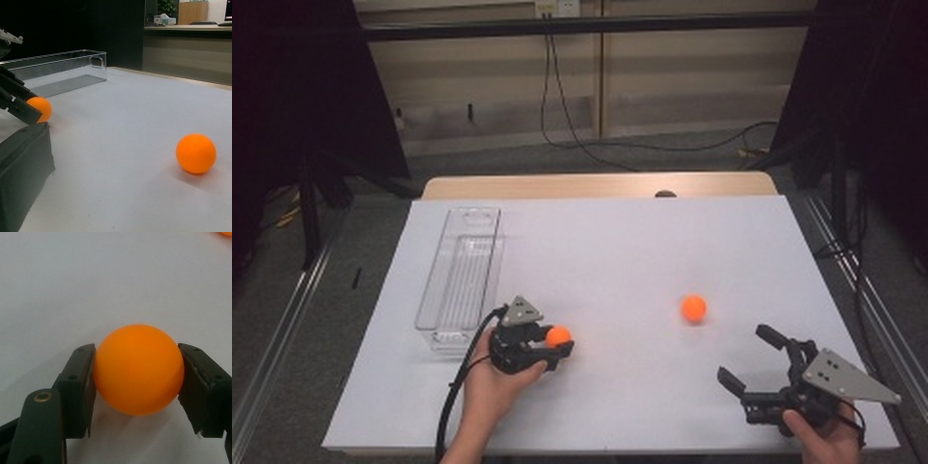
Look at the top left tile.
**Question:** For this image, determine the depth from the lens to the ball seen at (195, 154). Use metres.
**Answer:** 0.196

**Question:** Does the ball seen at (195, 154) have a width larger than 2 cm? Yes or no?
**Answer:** Yes

